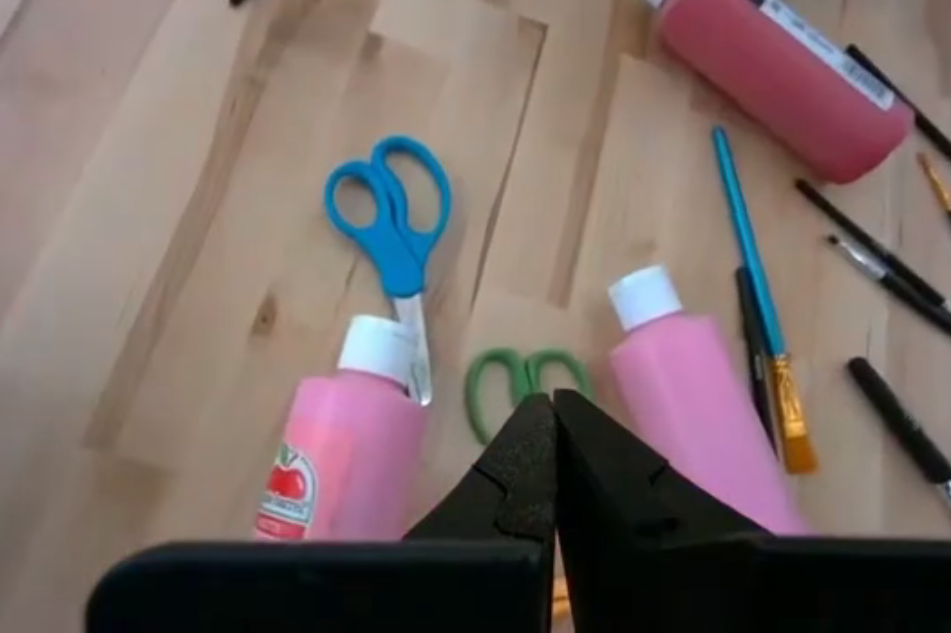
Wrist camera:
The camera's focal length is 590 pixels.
Input: Is the blue scissors at column 391, row 210 left or right of the fingertips from this viewpoint?
Options: right | left
Output: left
Input: The blue scissors at column 391, row 210 is the target. Which way does the red tube at column 769, row 73 have to move in the image to reach it, right or left?
Options: left | right
Output: left
Input: Does the red tube at column 769, row 73 need to move down or up in the image so that it reaches the blue scissors at column 391, row 210?
Options: up | down
Output: down
